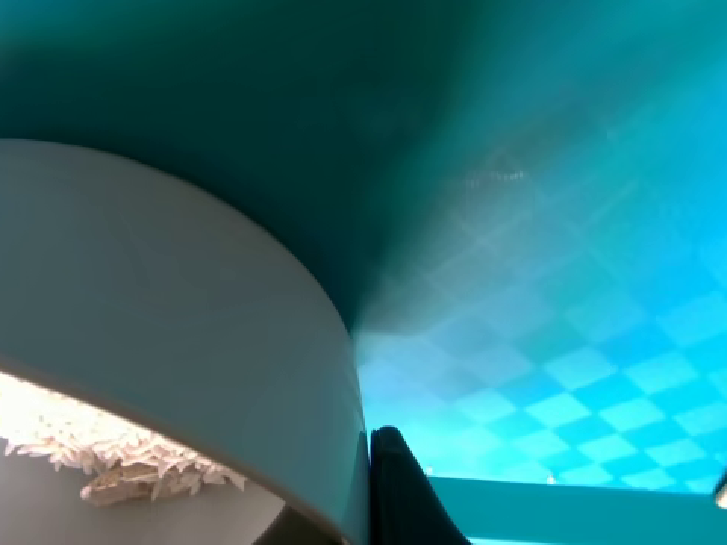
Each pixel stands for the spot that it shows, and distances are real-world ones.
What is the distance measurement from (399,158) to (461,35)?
0.064ft

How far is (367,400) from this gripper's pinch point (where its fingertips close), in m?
0.03

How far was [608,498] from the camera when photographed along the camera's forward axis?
0.470ft

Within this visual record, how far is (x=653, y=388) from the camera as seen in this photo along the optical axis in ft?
0.36

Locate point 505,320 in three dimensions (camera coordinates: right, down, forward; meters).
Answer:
(0.028, 0.010, 0.098)

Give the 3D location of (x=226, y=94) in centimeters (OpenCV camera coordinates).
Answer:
(-2.0, -2.6, 7.2)

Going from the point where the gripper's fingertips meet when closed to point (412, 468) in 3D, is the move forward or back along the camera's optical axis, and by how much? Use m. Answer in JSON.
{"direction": "back", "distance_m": 0.022}

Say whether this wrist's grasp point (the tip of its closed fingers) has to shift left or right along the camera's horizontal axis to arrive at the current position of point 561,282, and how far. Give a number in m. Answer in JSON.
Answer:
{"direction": "right", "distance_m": 0.037}

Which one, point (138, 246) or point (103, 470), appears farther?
point (103, 470)

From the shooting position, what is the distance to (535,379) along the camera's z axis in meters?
0.11

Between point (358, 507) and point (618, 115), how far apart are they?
0.07 meters

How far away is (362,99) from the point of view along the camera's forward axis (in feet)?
0.23

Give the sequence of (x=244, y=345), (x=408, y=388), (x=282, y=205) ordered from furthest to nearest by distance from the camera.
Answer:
(x=408, y=388) > (x=282, y=205) > (x=244, y=345)

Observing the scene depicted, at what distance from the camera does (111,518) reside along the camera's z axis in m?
0.12

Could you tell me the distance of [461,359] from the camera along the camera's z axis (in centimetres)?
10.8

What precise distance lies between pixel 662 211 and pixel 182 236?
0.240ft

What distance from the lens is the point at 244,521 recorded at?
0.12 m

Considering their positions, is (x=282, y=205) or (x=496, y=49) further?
(x=282, y=205)

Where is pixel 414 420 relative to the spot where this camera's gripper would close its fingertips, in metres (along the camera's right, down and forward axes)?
(0.013, 0.004, 0.032)

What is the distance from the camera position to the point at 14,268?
0.05 meters

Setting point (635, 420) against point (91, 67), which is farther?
point (635, 420)

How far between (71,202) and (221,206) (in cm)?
2.2

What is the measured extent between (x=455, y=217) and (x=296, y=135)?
2.9cm

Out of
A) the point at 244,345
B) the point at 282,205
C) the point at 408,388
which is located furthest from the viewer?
the point at 408,388

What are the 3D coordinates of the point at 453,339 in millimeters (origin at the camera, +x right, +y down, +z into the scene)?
(19, 14, 104)

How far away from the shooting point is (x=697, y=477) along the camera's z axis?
13.5 centimetres
